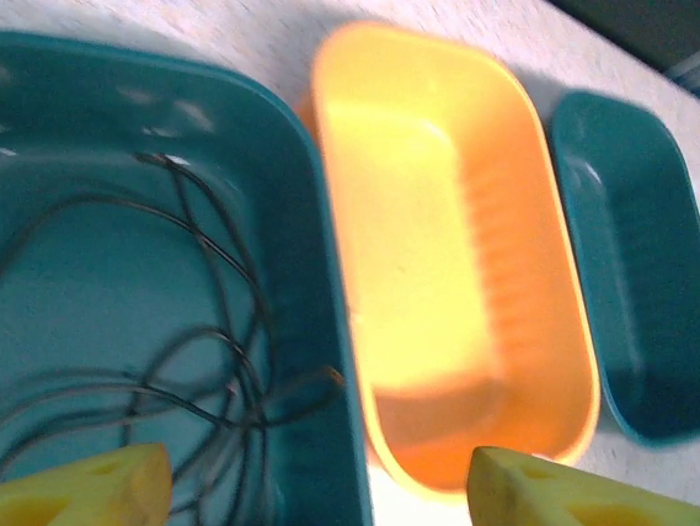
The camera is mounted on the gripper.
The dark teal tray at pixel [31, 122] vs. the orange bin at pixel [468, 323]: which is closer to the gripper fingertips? The dark teal tray.
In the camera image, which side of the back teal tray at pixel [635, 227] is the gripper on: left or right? Left.
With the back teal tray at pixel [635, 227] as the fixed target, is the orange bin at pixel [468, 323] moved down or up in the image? Up.
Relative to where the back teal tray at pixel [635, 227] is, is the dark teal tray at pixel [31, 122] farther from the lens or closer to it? Closer.
